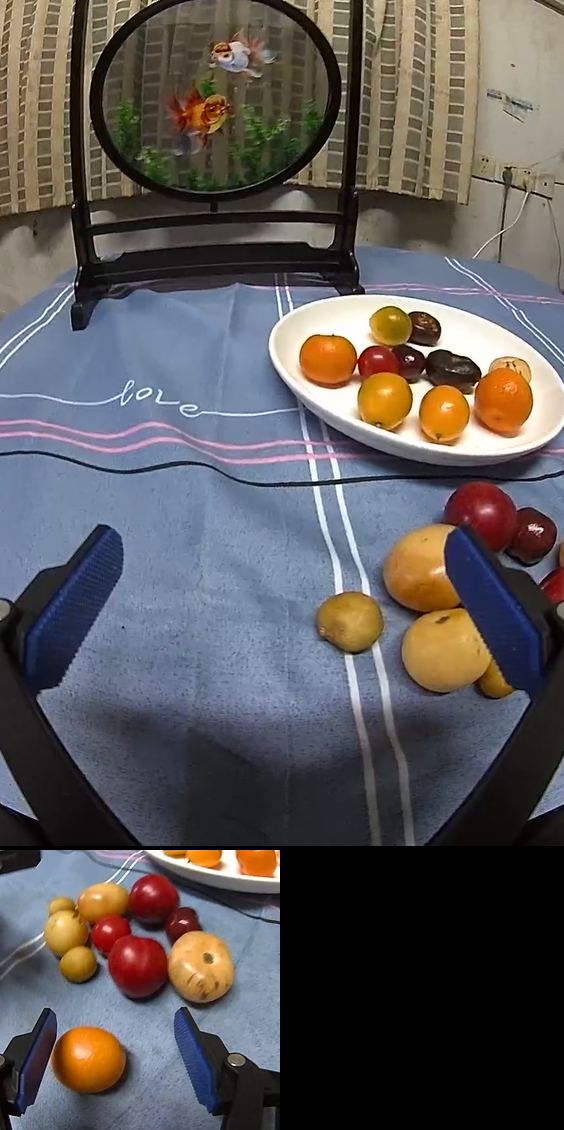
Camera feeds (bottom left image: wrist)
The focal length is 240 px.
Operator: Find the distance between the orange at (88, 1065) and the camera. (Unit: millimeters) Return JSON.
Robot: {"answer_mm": 114}
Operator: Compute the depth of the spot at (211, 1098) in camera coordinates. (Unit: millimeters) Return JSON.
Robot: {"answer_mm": 71}
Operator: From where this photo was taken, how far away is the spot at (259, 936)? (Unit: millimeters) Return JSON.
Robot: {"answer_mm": 174}
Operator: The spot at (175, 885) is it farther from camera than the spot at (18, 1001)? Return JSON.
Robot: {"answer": true}
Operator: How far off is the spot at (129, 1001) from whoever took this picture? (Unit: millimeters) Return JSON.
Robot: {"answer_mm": 162}
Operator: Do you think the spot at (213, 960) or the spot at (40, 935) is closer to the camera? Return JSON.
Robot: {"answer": "spot at (213, 960)"}
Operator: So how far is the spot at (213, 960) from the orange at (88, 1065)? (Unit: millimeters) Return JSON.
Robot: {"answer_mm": 92}
